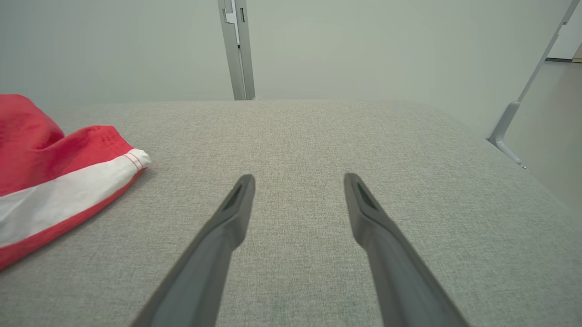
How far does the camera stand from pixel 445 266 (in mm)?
175

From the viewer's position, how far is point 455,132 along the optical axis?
34.2 cm

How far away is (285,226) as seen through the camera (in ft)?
0.656

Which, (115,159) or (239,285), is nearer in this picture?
(239,285)

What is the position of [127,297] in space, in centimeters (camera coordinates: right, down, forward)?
(-11.4, 9.5, 15.1)

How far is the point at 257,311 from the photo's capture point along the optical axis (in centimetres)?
15.1

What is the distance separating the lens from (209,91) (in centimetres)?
74.2

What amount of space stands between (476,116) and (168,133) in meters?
1.055

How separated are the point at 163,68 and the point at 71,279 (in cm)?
69.5

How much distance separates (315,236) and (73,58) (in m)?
0.909

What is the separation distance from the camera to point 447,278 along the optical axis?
0.168m

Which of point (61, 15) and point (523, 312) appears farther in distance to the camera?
point (61, 15)

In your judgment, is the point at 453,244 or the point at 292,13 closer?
the point at 453,244

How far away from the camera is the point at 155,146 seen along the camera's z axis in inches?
11.46

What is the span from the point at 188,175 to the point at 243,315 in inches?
6.05

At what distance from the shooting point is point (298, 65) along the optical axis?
70.4cm

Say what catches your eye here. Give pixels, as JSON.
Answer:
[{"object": "garment", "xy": [55, 182]}]

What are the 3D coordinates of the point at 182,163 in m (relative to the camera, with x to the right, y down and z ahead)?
(-0.126, 0.001, 0.262)
